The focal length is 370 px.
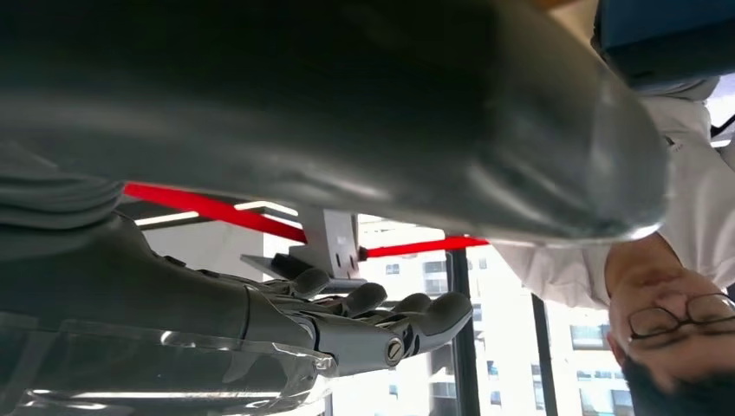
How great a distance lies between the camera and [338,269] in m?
1.234
